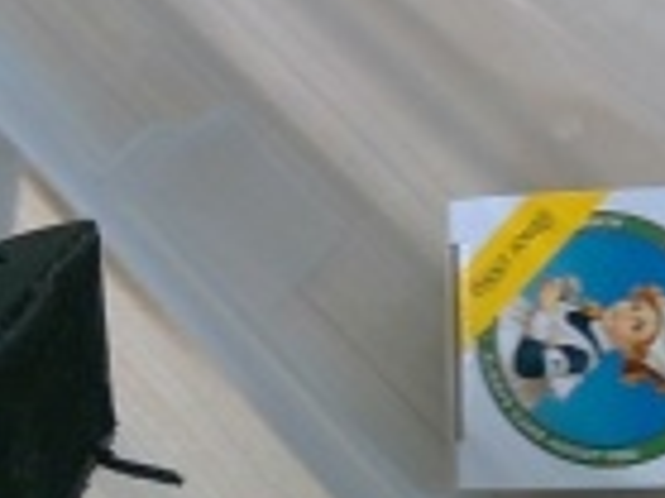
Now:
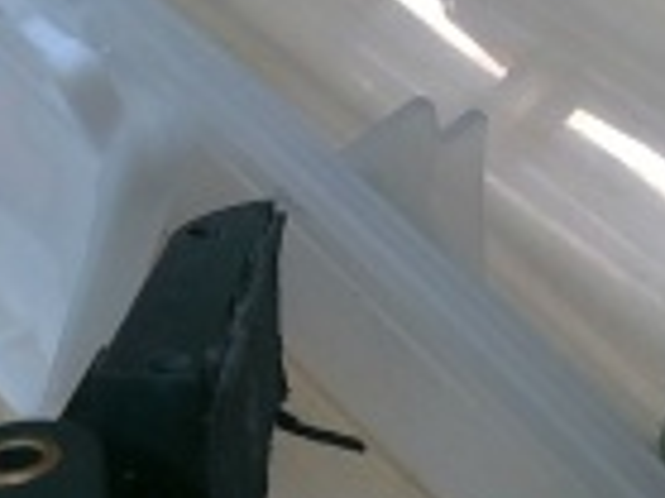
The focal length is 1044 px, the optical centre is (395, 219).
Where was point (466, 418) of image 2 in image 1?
[324, 251]
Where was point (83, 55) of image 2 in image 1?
out of view
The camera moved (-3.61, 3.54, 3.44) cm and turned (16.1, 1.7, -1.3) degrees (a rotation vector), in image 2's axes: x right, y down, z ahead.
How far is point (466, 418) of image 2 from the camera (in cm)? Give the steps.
In image 1: (324, 251)
Lens distortion: small
With the camera's turn undone = (324, 251) rotated by (-16.1, -1.7, 1.3) degrees = (284, 554)
Disparity in x = 284 - 466 = -182 px
Pixels from centre = 284 - 395 = -111 px
Depth = (focal length * move right - pixels from centre * move ahead) / disparity = (1044 * (-3.61) - (-111) * 3.44) / (-182) = (-3768.84 - (-381.84)) / (-182) = -3387 / (-182) = 18.6 cm
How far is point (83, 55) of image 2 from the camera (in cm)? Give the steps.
In image 1: out of view, so can't triangulate
Depth by eye ≈ 10.6 cm
